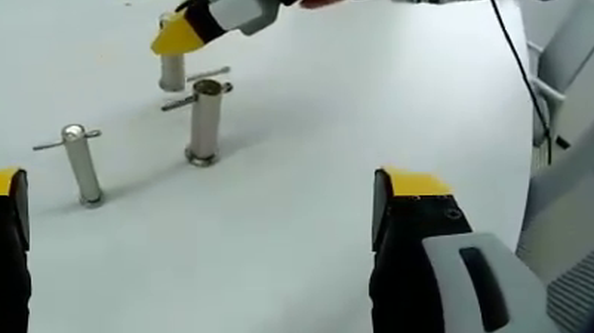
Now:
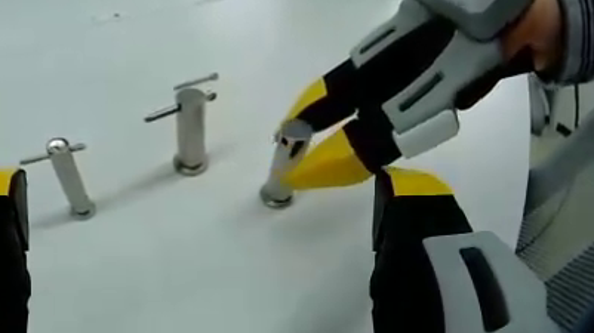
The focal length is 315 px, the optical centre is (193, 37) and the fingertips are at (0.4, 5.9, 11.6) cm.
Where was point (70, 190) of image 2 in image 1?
[81, 178]
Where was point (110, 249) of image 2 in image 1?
[120, 238]
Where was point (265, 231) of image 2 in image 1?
[270, 226]
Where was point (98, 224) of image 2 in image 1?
[108, 212]
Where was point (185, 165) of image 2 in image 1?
[197, 156]
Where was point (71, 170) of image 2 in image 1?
[84, 158]
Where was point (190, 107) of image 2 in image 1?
[206, 98]
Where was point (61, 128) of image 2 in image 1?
[74, 114]
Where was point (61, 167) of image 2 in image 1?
[74, 154]
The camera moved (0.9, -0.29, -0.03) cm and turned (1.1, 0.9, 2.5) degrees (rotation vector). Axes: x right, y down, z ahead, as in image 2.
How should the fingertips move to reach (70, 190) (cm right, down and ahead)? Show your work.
Match in image 1: (81, 178)
Lens distortion: too large to triangulate
Depth by eye ≈ 16.4 cm
Right of the camera ≈ -7.4 cm
Down from the camera ≈ 9.3 cm
From the fingertips = (right, down, depth) − fingertips = (-7.4, 9.3, 16.4) − (0.4, 5.9, 11.6) = (-7.8, 3.4, 4.8) cm
Between the fingers? no
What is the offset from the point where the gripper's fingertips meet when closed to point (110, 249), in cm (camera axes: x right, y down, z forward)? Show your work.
Match in image 1: (120, 238)
Lens distortion: too large to triangulate
Depth by eye ≈ 15.5 cm
Right of the camera ≈ -5.0 cm
Down from the camera ≈ 12.9 cm
From the fingertips = (right, down, depth) − fingertips = (-5.0, 12.9, 15.5) − (0.4, 5.9, 11.6) = (-5.4, 7.0, 3.9) cm
Between the fingers? no
